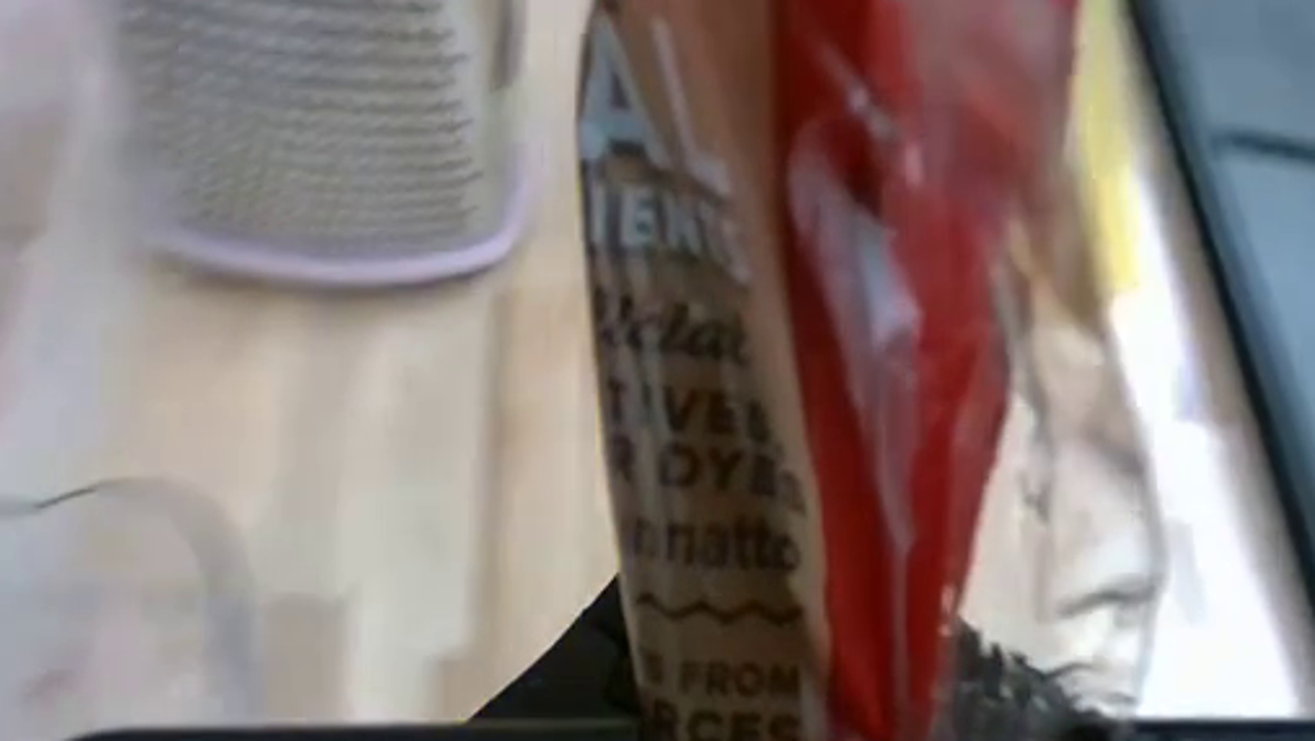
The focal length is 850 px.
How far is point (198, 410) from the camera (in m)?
0.323
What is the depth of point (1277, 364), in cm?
45.5
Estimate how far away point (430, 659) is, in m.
0.311
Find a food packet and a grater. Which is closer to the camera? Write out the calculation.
Food packet: at (852, 351), depth ≈ 6.1 cm
Grater: at (319, 63), depth ≈ 26.0 cm
Depths: 6.1 < 26.0
Closer to the camera: food packet
